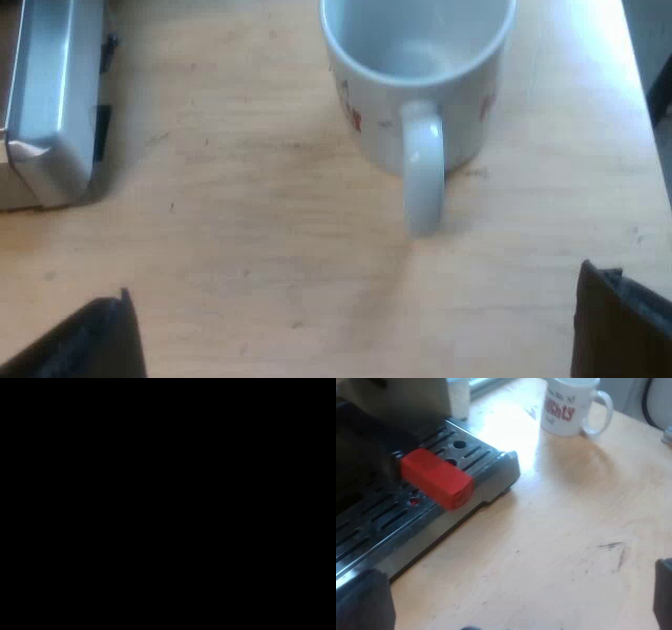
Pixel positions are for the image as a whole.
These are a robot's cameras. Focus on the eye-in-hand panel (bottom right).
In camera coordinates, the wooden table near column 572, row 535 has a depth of 43 centimeters.
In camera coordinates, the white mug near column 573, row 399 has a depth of 54 centimeters.
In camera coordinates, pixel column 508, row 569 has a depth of 39 centimeters.
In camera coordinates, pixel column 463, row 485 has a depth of 21 centimeters.
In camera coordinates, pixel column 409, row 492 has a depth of 39 centimeters.
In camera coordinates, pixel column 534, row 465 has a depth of 52 centimeters.
